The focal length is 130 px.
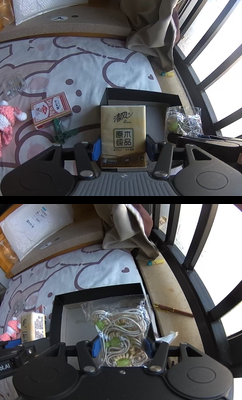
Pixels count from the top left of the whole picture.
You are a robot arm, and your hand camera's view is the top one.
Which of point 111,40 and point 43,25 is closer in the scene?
point 43,25

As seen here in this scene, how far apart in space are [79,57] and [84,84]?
11.1cm

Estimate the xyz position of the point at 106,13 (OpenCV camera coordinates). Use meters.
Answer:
(-0.069, -0.387, 0.471)

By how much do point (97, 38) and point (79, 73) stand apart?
7.95 inches

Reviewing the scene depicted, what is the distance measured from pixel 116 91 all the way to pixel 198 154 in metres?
0.207

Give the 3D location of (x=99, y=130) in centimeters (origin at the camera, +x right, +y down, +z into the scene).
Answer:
(-4.8, 6.9, 26.5)

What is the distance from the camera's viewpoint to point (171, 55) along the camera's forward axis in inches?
17.54

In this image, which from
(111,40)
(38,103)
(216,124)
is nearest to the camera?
(38,103)

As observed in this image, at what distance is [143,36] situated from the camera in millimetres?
436

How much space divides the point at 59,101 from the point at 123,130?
182 millimetres

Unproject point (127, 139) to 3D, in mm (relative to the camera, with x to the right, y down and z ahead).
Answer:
(7, 44, 130)

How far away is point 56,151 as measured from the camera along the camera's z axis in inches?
3.06

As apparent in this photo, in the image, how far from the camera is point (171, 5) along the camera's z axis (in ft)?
0.963

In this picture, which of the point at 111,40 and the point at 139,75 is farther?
the point at 111,40

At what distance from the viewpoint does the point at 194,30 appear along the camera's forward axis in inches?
16.12

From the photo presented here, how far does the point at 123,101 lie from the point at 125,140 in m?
0.174

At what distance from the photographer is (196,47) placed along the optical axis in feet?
1.247

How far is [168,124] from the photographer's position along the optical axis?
211 millimetres

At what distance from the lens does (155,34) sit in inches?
15.20

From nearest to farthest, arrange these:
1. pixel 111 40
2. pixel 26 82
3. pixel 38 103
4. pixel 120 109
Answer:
pixel 120 109 → pixel 38 103 → pixel 26 82 → pixel 111 40

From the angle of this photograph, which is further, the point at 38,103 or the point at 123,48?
the point at 123,48

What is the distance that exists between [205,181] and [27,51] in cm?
50.4

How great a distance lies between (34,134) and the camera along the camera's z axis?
8.39 inches
